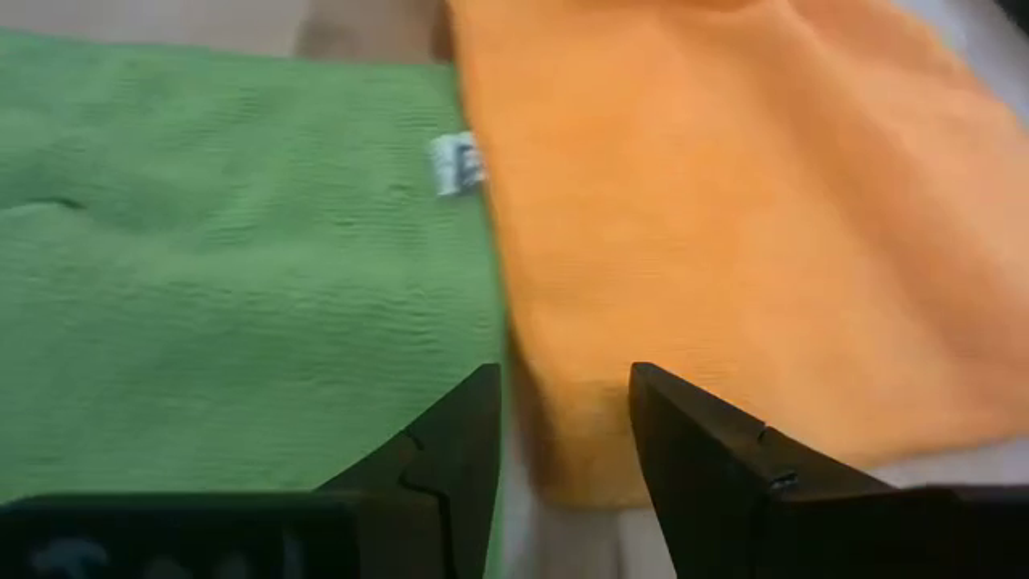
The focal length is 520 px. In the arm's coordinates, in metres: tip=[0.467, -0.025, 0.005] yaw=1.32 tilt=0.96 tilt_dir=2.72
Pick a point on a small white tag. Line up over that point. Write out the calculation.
Small white tag: pixel (455, 151)
Spot straight below the gripper: (548, 401)
Offset right in the picture ≈ -0.026 m
Offset up in the picture ≈ 0.075 m
Picture right, in the arm's axes = (cos(yaw), sin(yaw)) = (cos(1.32), sin(1.32)) = (0.248, 0.969)
Picture up, in the arm's axes = (-sin(yaw), cos(yaw)) = (-0.969, 0.248)
Move = offset right × picture right + offset up × picture up = -0.026 × (0.248, 0.969) + 0.075 × (-0.969, 0.248) = (-0.079, -0.007) m
Target = tip + move = (0.467, -0.025) + (-0.079, -0.007) = (0.388, -0.032) m
Distance to move = √((-0.079)² + (-0.007)²) = 0.079 m
Lined up to begin with (within 0.02 m)? 0.079 ≥ 0.02, so no
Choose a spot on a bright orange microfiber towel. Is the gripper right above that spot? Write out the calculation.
Bright orange microfiber towel: pixel (759, 160)
Spot straight below the gripper: (548, 401)
Offset right in the picture ≈ 0.079 m
Offset up in the picture ≈ 0.096 m
Picture right, in the arm's axes = (cos(yaw), sin(yaw)) = (cos(1.32), sin(1.32)) = (0.248, 0.969)
Picture up, in the arm's axes = (-sin(yaw), cos(yaw)) = (-0.969, 0.248)
Move = offset right × picture right + offset up × picture up = 0.079 × (0.248, 0.969) + 0.096 × (-0.969, 0.248) = (-0.073, 0.100) m
Target = tip + move = (0.467, -0.025) + (-0.073, 0.100) = (0.394, 0.075) m
Distance to move = √((-0.073)² + 0.100²) = 0.124 m
Lined up (within 0.02 m)? 0.124 ≥ 0.02, so no
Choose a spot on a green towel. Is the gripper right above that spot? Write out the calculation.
Green towel: pixel (251, 311)
Spot straight below the gripper: (548, 401)
Offset right in the picture ≈ -0.068 m
Offset up in the picture ≈ 0.017 m
Picture right, in the arm's axes = (cos(yaw), sin(yaw)) = (cos(1.32), sin(1.32)) = (0.248, 0.969)
Picture up, in the arm's axes = (-sin(yaw), cos(yaw)) = (-0.969, 0.248)
Move = offset right × picture right + offset up × picture up = -0.068 × (0.248, 0.969) + 0.017 × (-0.969, 0.248) = (-0.033, -0.062) m
Target = tip + move = (0.467, -0.025) + (-0.033, -0.062) = (0.434, -0.087) m
Distance to move = √((-0.033)² + (-0.062)²) = 0.070 m
Lined up (within 0.02 m)? 0.070 ≥ 0.02, so no
